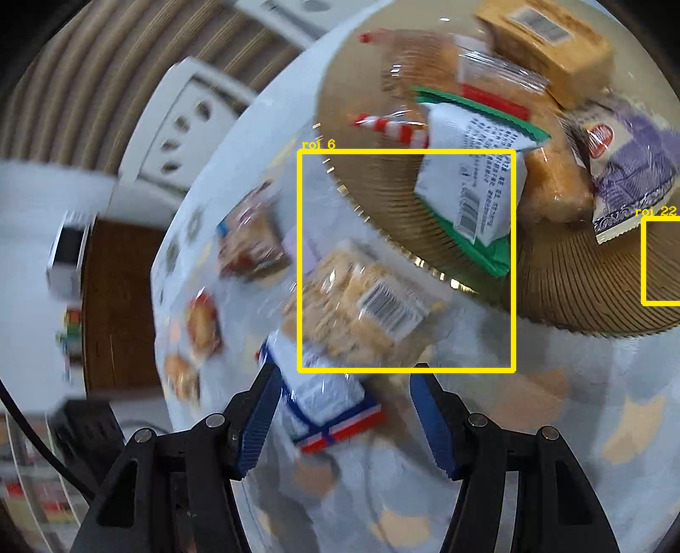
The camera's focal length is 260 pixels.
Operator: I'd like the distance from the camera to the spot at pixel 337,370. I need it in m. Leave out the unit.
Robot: 0.166
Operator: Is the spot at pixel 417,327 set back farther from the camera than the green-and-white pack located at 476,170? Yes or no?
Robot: yes
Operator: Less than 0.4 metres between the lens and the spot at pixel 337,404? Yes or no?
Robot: yes
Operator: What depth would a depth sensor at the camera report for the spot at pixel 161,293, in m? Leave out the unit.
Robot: 0.487
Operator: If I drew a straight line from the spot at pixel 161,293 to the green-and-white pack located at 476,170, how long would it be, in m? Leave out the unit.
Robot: 0.609
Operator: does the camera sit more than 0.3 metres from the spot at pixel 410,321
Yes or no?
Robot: no
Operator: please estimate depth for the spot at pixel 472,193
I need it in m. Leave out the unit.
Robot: 0.088
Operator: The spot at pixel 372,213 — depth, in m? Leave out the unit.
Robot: 0.111
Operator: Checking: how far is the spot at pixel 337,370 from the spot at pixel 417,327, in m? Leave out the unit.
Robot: 0.058
